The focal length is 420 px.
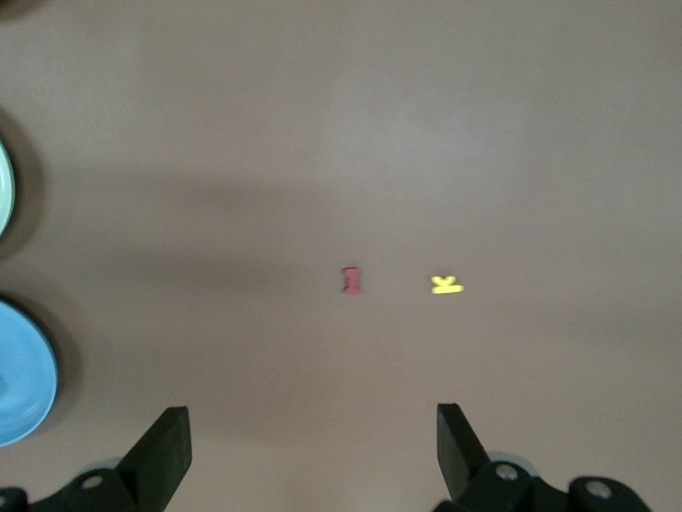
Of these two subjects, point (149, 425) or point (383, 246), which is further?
point (149, 425)

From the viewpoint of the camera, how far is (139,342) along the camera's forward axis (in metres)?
0.50

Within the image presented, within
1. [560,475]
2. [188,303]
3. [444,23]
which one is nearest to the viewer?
[444,23]

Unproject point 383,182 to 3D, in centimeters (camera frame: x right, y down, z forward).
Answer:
(4.7, -8.2, 46.8)

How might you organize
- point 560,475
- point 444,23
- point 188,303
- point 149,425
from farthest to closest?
1. point 560,475
2. point 149,425
3. point 188,303
4. point 444,23

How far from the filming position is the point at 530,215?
0.48m

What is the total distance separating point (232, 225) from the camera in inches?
18.63

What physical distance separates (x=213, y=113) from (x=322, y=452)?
43.3 cm

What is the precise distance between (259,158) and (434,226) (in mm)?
209

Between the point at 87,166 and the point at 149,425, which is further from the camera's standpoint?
the point at 149,425

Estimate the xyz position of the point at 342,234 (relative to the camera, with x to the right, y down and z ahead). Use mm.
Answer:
(1, -24, 480)

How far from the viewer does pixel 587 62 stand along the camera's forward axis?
1.464 ft

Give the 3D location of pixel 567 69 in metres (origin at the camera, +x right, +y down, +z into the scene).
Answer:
(0.244, -0.200, 0.447)

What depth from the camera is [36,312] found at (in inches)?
19.18

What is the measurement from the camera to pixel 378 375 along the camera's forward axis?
52.0 centimetres

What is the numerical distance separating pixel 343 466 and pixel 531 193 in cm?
41.6

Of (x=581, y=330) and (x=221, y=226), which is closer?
(x=221, y=226)

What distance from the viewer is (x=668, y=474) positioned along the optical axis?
56.8cm

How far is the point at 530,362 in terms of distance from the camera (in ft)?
1.72

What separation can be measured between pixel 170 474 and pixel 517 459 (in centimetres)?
55.2

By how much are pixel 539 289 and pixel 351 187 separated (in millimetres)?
257

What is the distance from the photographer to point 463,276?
49.5 centimetres

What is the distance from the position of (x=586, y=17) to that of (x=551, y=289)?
0.30 metres
